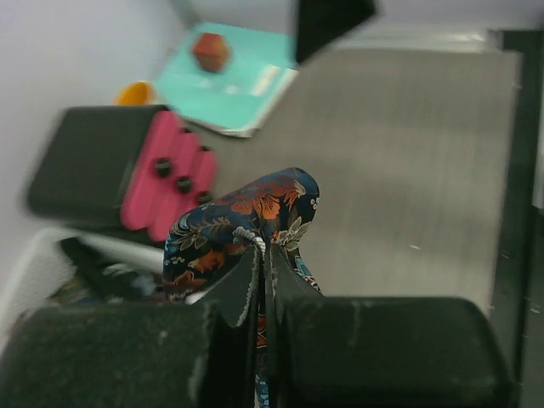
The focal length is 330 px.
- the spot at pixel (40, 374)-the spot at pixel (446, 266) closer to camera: The spot at pixel (40, 374)
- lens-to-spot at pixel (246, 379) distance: 64 millimetres
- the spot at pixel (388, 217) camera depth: 494 millimetres
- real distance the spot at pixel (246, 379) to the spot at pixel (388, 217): 465 millimetres
